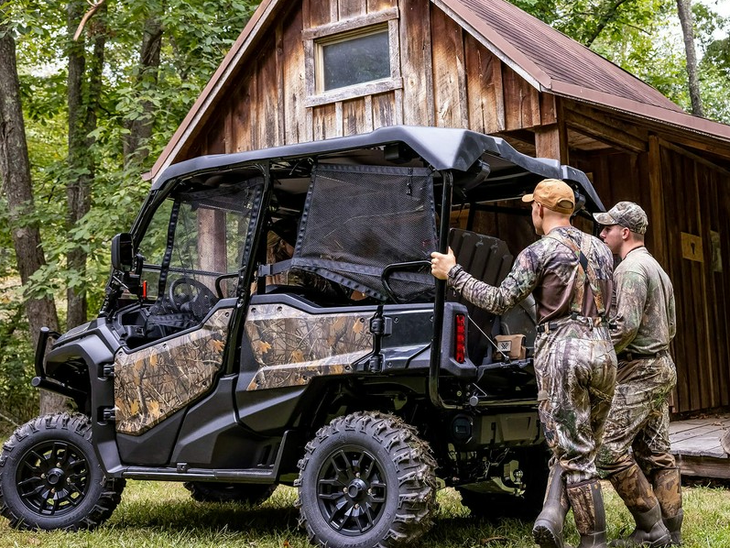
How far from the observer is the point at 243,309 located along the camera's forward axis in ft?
18.9

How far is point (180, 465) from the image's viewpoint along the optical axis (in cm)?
591

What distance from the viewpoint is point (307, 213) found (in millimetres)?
5567

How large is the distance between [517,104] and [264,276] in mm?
4620

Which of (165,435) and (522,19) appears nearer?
(165,435)

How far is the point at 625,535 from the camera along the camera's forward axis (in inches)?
223

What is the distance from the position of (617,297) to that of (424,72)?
5444 millimetres

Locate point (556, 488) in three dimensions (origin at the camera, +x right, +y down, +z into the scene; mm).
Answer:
(1002, 1125, 4867)

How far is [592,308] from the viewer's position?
4.93m

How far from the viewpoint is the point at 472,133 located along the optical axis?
5.23m

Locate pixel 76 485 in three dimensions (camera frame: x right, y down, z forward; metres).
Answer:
(-1.99, 1.46, 6.48)

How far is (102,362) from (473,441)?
258 cm

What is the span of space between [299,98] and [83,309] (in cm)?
712

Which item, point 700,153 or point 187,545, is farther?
point 700,153

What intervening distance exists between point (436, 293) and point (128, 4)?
454 inches

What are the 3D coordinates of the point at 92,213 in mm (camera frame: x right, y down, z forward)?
(-3989, -893, 13765)

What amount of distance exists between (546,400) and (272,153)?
2234mm

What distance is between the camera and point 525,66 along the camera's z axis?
346 inches

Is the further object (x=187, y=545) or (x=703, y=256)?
(x=703, y=256)

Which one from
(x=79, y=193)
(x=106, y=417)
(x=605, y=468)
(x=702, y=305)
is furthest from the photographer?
(x=79, y=193)

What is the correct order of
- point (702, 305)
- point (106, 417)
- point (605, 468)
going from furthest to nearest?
point (702, 305) > point (106, 417) > point (605, 468)

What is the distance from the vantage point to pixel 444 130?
5171 millimetres

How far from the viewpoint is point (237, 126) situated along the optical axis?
1192 cm
